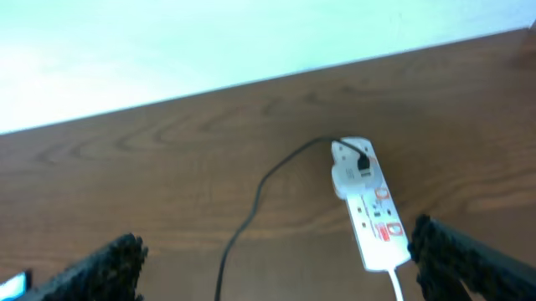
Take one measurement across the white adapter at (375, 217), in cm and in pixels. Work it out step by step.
Real span ≈ 6.6 cm
Endpoints: (353, 226), (395, 210)
Span in pixels = sqrt((395 - 353)^2 + (226 - 210)^2) = 45 px
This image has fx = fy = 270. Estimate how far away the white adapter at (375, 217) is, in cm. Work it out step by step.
Distance = focal length * real span / span in pixels = 270 * 6.6 / 45 = 39.6 cm
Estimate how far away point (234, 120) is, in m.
0.57
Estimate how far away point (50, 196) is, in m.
0.56
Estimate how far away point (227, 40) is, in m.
0.52
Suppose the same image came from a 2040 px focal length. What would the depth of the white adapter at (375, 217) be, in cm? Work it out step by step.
Distance = focal length * real span / span in pixels = 2040 * 6.6 / 45 = 299.2 cm
